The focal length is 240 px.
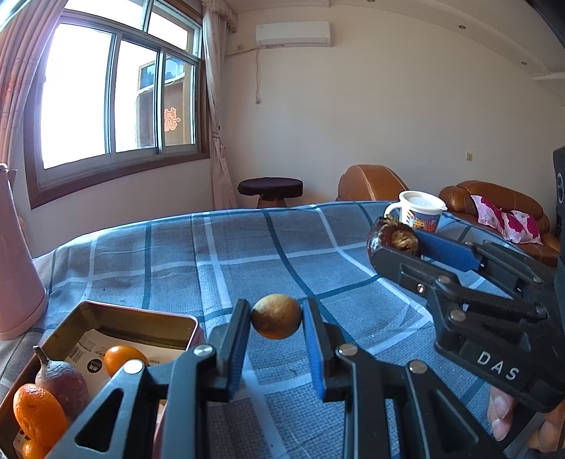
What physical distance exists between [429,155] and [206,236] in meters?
2.636

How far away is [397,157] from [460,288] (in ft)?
8.411

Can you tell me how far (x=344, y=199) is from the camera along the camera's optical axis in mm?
1927

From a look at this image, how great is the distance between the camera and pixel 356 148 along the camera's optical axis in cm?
227.1

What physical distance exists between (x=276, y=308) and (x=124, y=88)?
1737 millimetres

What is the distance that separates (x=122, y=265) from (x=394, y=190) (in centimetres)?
133.9

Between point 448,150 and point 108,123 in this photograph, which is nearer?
point 108,123

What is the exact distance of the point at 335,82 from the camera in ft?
6.761

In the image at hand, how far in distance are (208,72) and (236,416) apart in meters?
2.460

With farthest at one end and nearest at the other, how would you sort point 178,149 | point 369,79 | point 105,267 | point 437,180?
point 437,180, point 369,79, point 178,149, point 105,267

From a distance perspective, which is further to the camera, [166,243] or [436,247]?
[166,243]

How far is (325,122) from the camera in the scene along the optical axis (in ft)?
7.321

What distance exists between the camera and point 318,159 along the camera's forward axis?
2.375 metres

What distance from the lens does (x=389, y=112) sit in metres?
2.069

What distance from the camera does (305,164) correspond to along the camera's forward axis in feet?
7.937

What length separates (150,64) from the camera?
1.250 metres

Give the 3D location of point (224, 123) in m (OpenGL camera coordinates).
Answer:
(-0.629, 1.190, -2.361)

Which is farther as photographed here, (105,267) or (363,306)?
(105,267)

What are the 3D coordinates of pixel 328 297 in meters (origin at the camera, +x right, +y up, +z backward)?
(0.058, -0.083, -0.277)

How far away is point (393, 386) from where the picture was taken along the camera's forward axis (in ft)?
0.195

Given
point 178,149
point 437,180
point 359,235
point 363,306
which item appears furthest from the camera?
point 437,180

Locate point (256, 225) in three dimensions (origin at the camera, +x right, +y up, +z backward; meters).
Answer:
(-0.044, 0.006, -0.396)

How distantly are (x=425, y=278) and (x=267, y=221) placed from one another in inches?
12.68
